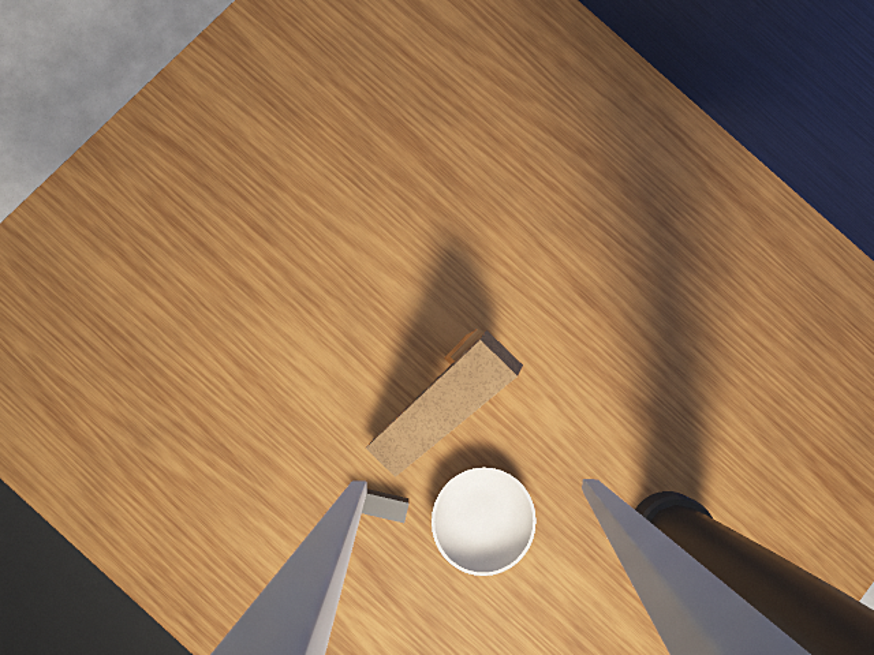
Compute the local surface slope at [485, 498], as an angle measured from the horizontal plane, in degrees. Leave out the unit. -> 0
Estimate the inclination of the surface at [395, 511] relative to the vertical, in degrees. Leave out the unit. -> 90
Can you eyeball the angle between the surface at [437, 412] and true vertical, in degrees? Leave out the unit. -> 53
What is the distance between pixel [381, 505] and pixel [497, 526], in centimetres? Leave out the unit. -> 12.5
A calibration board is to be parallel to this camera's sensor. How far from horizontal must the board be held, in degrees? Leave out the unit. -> 5
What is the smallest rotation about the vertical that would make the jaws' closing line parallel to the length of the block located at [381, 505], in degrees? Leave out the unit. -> 14
